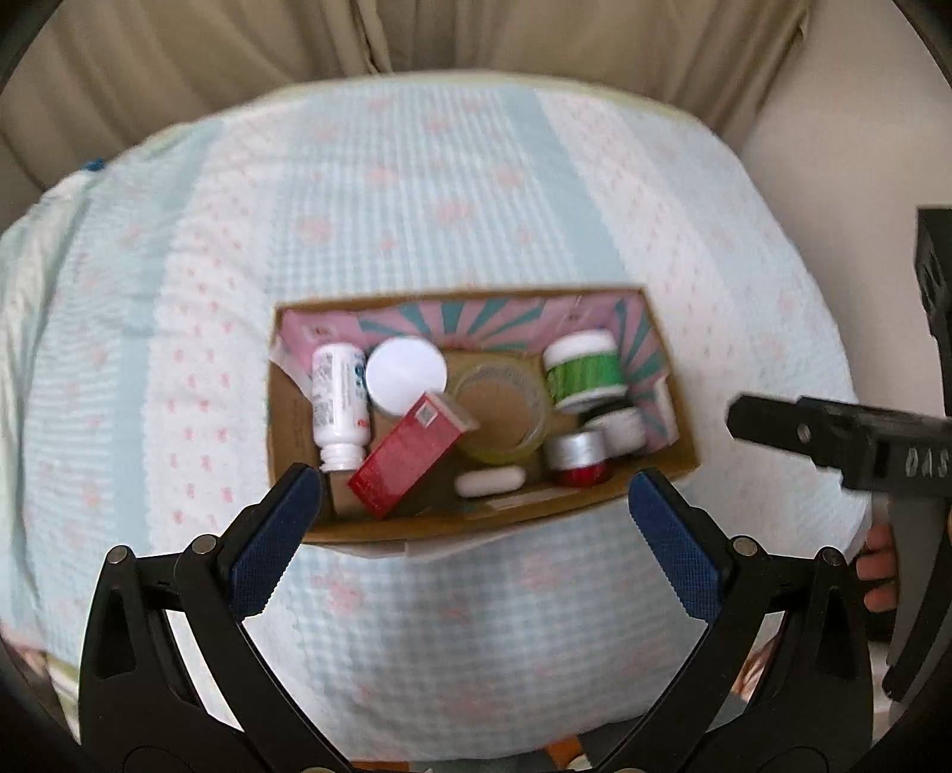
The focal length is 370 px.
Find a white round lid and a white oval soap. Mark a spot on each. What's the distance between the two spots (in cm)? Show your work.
White round lid: pixel (406, 374), depth ≈ 28.5 cm
White oval soap: pixel (488, 480), depth ≈ 27.8 cm
Difference across the image ≈ 10.5 cm
Depth difference = 28.5 − 27.8 = 0.7 cm
Distance = √(difference across the image² + depth difference²) = √(10.5² + 0.7²) = 10.5 cm
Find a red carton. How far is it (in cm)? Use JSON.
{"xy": [411, 455], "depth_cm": 24.2}
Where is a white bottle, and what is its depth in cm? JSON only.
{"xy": [337, 408], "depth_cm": 26.2}
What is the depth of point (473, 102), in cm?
50.6
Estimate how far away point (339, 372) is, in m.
0.271
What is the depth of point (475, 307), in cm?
28.5
